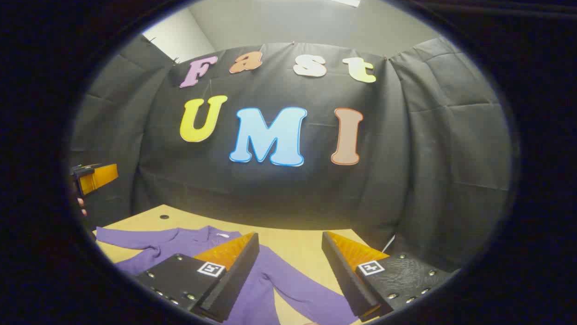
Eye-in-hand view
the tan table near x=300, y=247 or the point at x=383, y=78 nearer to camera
The tan table near x=300, y=247
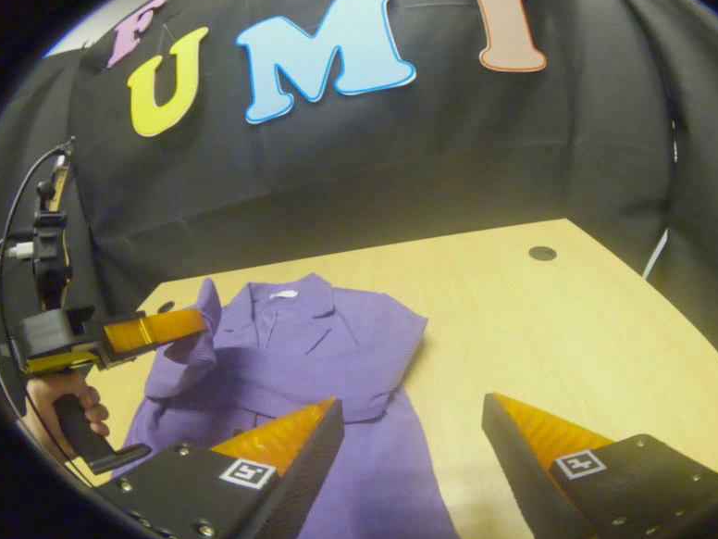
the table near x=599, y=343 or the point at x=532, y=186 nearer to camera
The table near x=599, y=343
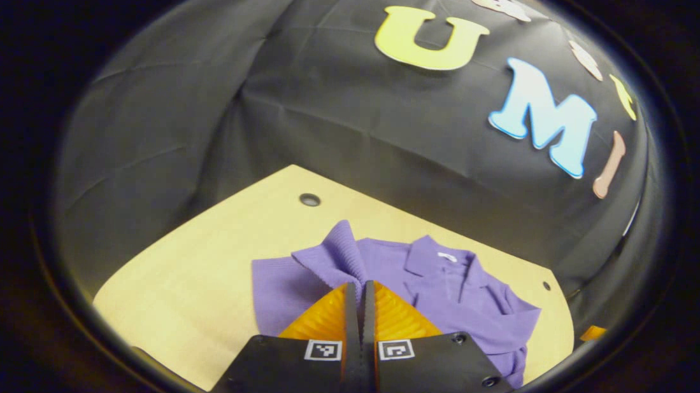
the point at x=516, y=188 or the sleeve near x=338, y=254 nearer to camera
The sleeve near x=338, y=254
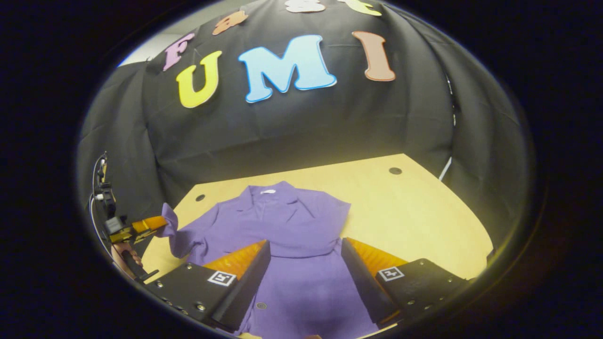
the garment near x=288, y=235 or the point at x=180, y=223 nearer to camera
The garment near x=288, y=235
